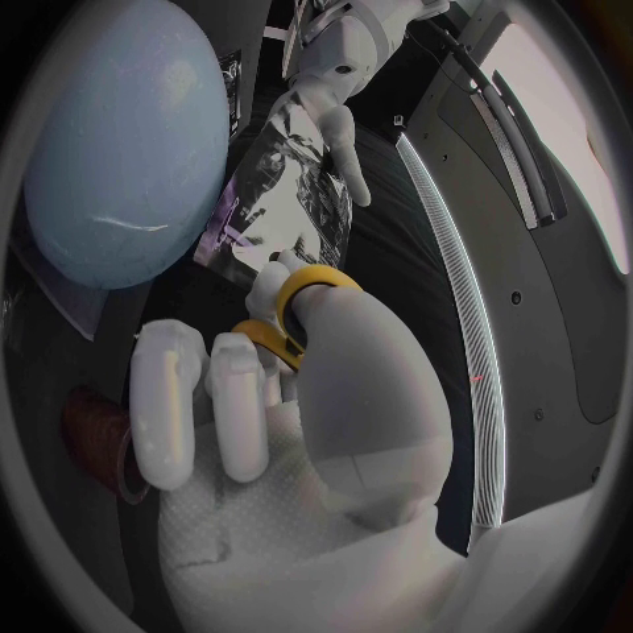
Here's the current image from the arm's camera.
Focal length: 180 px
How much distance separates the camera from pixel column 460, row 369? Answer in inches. Roughly 37.0in.
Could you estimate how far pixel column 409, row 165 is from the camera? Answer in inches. Roughly 67.9in.
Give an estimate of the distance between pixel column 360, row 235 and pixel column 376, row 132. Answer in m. Roughly 2.104m.
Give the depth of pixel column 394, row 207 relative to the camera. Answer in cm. Roughly 126.8cm.
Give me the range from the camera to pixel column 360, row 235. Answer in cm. Roughly 98.0cm.
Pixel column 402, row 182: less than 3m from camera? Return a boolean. True
